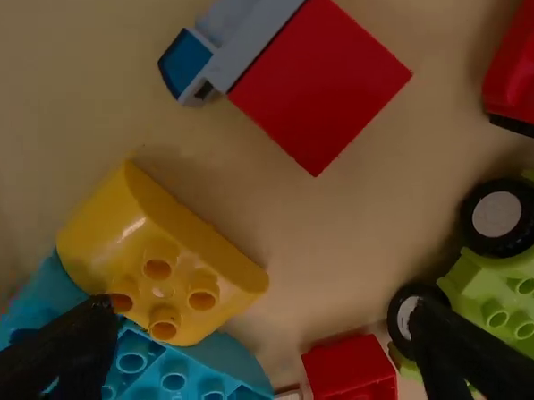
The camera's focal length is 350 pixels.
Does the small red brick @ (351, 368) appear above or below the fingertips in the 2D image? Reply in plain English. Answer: The small red brick @ (351, 368) appears below the fingertips in the 2D image.
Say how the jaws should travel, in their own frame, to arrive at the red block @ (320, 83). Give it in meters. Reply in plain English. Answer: Shift 0.014 m right, 0.059 m up and 0.016 m forward.
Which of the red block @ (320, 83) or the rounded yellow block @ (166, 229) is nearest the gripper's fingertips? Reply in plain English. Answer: The rounded yellow block is the closer one.
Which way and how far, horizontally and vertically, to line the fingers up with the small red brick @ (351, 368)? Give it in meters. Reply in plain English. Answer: 0.036 m right and 0.054 m down, roughly.
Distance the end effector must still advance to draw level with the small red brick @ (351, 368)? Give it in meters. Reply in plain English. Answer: 0.024 m from the fingertips.
